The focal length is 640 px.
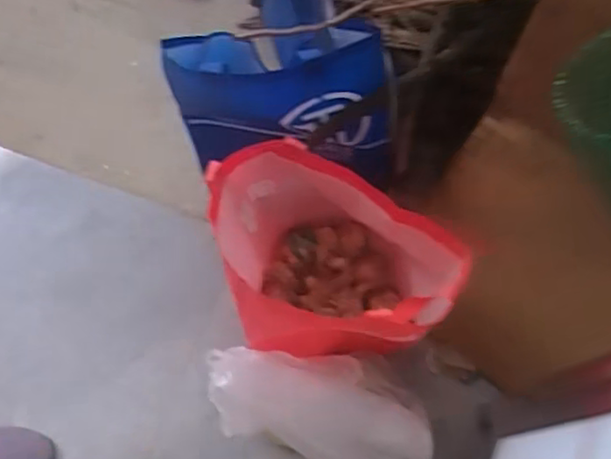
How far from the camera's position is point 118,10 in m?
1.176

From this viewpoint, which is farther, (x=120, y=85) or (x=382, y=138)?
(x=120, y=85)

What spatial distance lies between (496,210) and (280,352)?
0.330 m

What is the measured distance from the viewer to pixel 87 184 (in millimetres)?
1030

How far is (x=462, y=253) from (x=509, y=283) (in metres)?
0.160

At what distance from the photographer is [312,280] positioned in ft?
3.016

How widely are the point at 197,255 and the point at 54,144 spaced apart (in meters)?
0.314

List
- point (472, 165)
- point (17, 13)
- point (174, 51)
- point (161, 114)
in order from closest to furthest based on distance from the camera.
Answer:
point (174, 51) → point (472, 165) → point (161, 114) → point (17, 13)

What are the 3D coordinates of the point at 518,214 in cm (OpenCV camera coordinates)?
(26.9, -1.9, 81.0)

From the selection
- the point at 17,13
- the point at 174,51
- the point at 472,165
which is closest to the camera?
the point at 174,51

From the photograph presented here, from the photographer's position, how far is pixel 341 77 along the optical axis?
75.5 centimetres

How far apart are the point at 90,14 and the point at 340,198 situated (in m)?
0.697

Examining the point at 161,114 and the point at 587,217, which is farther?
the point at 161,114

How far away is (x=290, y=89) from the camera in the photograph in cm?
76.0

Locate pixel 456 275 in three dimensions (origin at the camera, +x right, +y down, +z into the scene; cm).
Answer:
(16.9, 5.1, 71.8)

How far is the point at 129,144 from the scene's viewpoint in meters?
1.048

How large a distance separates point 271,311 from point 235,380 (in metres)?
0.120

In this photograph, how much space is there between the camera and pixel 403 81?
788 millimetres

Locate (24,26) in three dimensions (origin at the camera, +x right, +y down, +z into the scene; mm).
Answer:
(-510, -367, 1166)

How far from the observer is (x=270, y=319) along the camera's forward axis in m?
0.698

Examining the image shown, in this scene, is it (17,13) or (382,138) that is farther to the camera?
(17,13)

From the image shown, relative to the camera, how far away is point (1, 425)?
2.871 feet
